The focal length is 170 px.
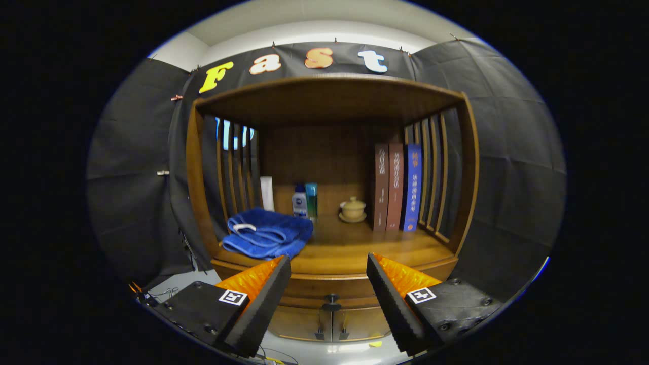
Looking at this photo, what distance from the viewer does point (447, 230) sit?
0.763 m

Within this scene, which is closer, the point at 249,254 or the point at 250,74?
the point at 249,254

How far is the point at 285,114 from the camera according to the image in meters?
0.384

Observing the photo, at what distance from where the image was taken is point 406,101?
0.901 feet

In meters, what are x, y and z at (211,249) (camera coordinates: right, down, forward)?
(-0.254, 0.150, 0.270)

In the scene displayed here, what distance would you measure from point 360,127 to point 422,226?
0.425m

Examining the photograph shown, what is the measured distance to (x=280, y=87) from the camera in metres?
0.217

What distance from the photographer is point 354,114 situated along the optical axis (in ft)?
1.336

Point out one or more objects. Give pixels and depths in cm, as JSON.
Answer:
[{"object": "folded blue towel", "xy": [268, 233], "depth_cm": 32.5}, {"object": "white tube", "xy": [267, 193], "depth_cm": 51.1}, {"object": "small dark knob", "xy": [331, 298], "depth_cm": 23.9}, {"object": "saucer", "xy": [352, 219], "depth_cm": 49.6}]

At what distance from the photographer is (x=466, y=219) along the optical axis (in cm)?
22.9

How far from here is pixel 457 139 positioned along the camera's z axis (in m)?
0.680

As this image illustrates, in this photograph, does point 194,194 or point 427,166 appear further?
point 427,166

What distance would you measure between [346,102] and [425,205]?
0.385 m

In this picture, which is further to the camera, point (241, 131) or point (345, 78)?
point (241, 131)

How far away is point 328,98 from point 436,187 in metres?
0.362

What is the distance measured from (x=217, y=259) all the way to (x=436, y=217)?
0.519 m

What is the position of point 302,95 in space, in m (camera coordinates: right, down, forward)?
(-0.049, -0.202, 0.260)

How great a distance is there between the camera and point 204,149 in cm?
81.9
